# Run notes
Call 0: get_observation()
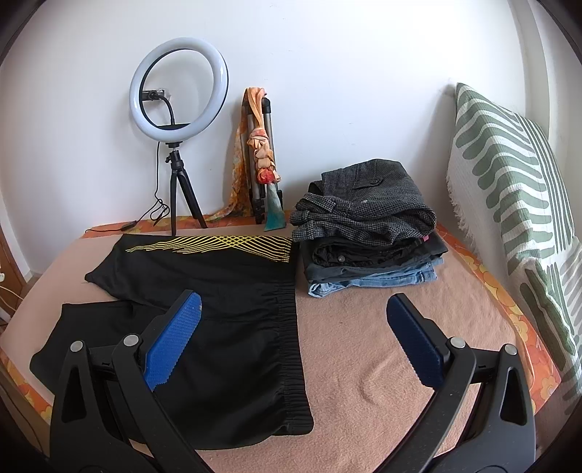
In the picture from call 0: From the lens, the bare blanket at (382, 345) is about 25.6 centimetres away.
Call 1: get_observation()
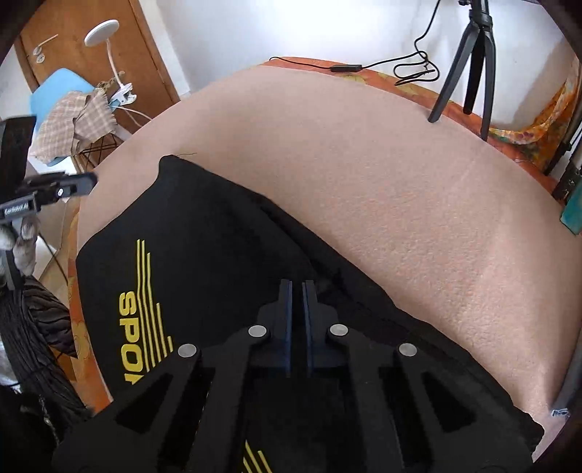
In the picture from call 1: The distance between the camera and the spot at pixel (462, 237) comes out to 14.8 centimetres.
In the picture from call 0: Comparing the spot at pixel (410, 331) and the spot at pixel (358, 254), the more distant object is the spot at pixel (358, 254).
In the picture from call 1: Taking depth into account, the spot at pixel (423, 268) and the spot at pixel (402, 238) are 2.9 centimetres apart.
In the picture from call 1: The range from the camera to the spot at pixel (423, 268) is 14.2 centimetres.
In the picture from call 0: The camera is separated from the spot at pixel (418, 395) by 17.9 centimetres.
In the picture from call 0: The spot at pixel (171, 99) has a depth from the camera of 46.1 centimetres.
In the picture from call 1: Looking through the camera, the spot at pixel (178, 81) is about 131.2 centimetres away.
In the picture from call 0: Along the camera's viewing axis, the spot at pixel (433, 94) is 48.2 centimetres out.
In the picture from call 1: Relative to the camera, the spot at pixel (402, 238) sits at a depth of 15.7 centimetres.
